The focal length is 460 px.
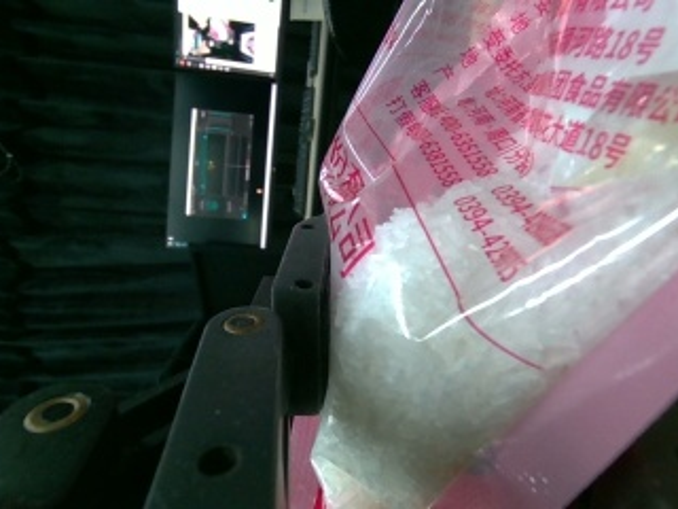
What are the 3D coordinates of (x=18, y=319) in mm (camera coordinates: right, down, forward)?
(-1175, 238, 1751)

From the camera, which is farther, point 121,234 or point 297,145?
point 121,234

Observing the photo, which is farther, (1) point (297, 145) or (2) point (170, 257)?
(2) point (170, 257)

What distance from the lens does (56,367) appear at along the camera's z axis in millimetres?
1804

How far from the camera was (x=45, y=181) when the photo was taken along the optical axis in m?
1.654

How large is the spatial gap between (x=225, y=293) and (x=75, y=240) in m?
0.593

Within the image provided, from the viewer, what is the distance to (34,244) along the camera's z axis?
1.695 meters

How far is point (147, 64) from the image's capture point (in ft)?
5.247

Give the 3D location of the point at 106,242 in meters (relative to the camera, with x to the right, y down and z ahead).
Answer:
(-0.839, -0.042, 1.718)

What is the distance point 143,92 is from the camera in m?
1.619

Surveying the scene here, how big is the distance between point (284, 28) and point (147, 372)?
1.345m

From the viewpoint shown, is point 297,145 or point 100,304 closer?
point 297,145

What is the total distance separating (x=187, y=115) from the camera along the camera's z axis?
57.24 inches

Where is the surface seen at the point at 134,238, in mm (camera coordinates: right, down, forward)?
(-742, -58, 1722)

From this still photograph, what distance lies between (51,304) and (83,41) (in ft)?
3.058

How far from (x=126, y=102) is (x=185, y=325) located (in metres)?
0.825

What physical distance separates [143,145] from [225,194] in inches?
15.84

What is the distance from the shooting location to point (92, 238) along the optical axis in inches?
67.32

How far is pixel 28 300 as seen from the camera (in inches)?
68.37

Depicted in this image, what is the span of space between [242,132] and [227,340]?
58.30 inches

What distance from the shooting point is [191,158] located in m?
1.479
